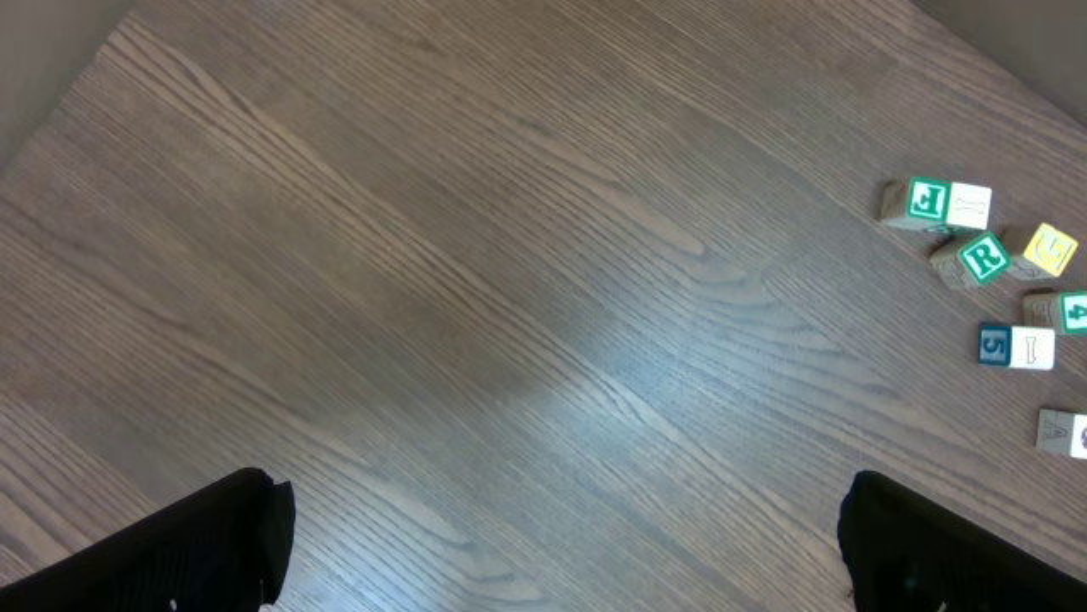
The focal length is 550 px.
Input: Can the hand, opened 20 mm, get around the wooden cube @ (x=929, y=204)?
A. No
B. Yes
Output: A.
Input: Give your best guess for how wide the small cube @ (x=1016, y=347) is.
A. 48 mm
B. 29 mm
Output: B.
